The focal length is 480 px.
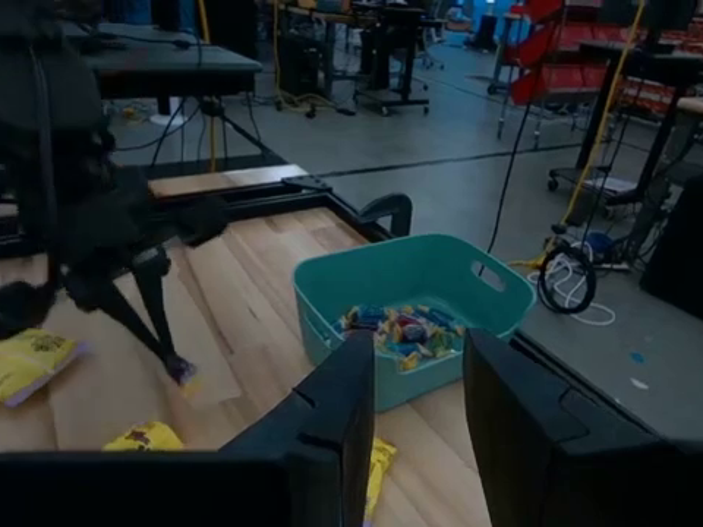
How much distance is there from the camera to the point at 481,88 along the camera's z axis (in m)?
5.609

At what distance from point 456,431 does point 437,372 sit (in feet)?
0.162

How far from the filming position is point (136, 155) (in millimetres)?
3184

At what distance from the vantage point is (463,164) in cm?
356.8

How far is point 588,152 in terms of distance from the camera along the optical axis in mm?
3362

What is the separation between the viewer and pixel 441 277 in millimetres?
524

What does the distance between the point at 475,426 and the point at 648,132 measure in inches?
200.71

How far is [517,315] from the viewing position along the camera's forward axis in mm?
436

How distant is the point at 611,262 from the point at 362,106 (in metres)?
3.025

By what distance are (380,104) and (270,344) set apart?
446.2 centimetres

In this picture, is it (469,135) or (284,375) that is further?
(469,135)

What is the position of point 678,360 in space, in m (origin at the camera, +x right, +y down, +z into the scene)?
(1.282, 0.381, 1.815)

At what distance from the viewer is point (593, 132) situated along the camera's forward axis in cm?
326.1

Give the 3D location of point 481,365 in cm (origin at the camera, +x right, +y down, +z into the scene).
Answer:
(2.4, 1.9, 8.6)

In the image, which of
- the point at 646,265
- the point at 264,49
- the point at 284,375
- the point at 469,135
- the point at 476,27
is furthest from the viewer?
the point at 476,27

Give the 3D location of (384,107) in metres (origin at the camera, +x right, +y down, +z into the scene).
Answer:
(0.333, -1.559, 4.760)

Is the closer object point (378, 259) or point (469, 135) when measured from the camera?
point (378, 259)

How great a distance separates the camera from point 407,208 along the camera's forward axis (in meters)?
0.698

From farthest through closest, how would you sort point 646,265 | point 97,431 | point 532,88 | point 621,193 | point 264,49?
point 264,49 → point 532,88 → point 621,193 → point 646,265 → point 97,431

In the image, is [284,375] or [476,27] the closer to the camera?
[284,375]

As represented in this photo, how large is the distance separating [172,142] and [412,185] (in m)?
1.747

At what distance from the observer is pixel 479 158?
375.0cm

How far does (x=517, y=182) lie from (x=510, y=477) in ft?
11.767
